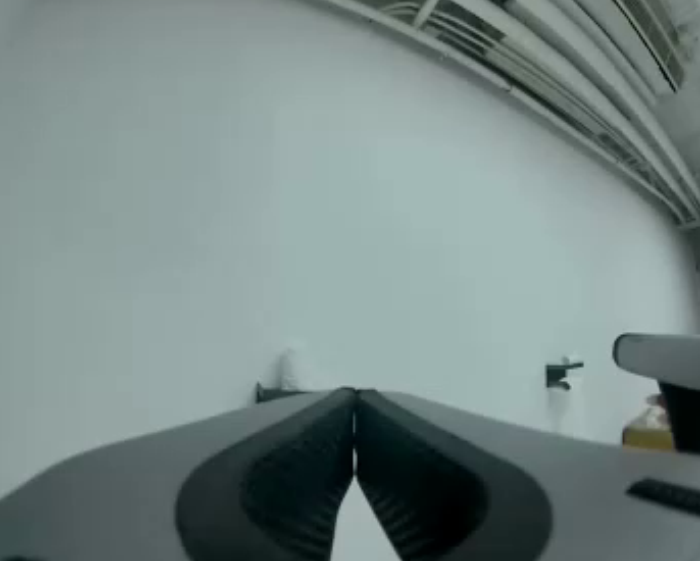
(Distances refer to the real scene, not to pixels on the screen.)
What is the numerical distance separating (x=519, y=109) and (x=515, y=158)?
379 mm

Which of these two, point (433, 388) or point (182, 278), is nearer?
point (182, 278)

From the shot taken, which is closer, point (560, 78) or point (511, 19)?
point (511, 19)

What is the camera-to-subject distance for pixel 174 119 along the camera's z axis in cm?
68.0

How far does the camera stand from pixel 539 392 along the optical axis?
109.1 cm

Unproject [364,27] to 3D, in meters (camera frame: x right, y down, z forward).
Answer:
(0.060, -1.015, 0.998)

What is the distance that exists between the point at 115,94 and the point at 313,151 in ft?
1.914

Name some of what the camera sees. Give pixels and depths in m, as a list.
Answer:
- roll (286,374): 0.682 m

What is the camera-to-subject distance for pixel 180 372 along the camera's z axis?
631 mm

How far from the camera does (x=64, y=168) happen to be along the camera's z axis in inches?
21.78

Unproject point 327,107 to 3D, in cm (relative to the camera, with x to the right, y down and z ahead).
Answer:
(-7.1, -54.5, 87.4)

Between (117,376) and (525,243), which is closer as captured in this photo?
(117,376)

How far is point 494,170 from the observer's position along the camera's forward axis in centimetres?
116.2

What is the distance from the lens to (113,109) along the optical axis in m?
0.611

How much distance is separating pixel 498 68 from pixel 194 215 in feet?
4.986

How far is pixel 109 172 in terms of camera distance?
60.2 cm

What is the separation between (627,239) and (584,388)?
48.73 inches

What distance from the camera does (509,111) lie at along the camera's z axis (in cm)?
130.4
